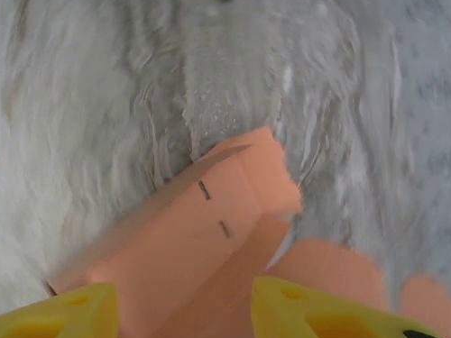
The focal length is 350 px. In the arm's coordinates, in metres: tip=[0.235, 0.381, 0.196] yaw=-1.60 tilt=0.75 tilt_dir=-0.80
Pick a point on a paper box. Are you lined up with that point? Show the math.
Paper box: pixel (197, 234)
Spot straight below the gripper: (42, 230)
Offset right in the picture ≈ 0.131 m
Offset up in the picture ≈ -0.014 m
Picture right, in the arm's axes = (cos(yaw), sin(yaw)) = (cos(-1.60), sin(-1.60)) = (-0.029, -1.000)
Picture up, in the arm's axes = (-sin(yaw), cos(yaw)) = (1.000, -0.029)
Move = offset right * picture right + offset up * picture up = 0.131 * (-0.029, -1.000) + (-0.014) * (1.000, -0.029) = (-0.018, -0.131) m
New position = tip + move = (0.235, 0.381) + (-0.018, -0.131) = (0.217, 0.250) m
Length of the move = sqrt((-0.018)^2 + (-0.131)^2) = 0.132 m
Lined up (within 0.02 m)? 0.132 >= 0.02, so no
